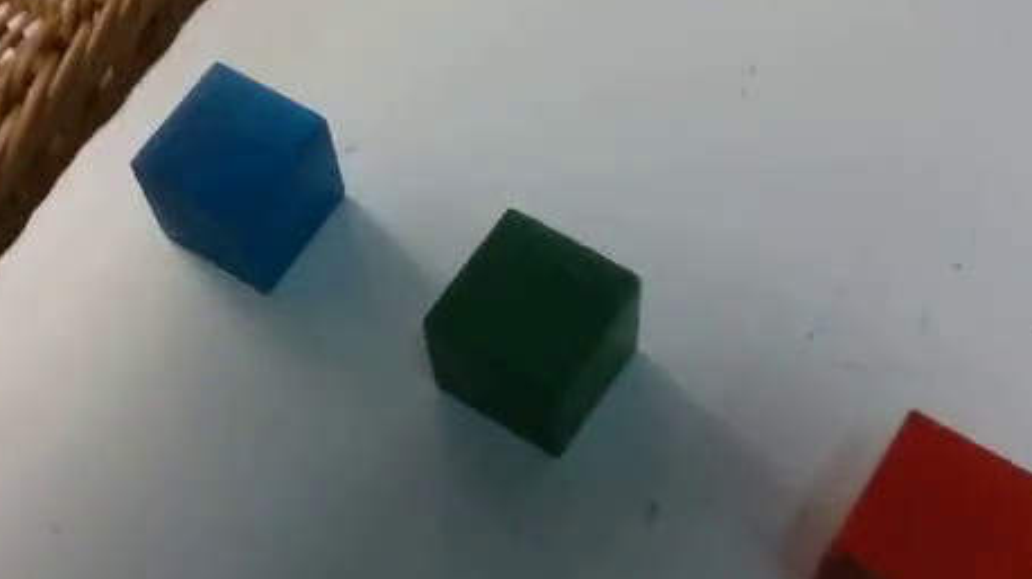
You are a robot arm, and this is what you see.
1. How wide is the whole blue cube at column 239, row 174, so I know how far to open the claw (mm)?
65 mm wide.
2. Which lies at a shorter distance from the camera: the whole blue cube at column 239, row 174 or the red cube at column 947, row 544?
The red cube is the nearer one.
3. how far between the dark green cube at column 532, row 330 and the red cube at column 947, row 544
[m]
That's roughly 0.124 m.
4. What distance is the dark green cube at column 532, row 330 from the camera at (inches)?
It's 15.9 in away.
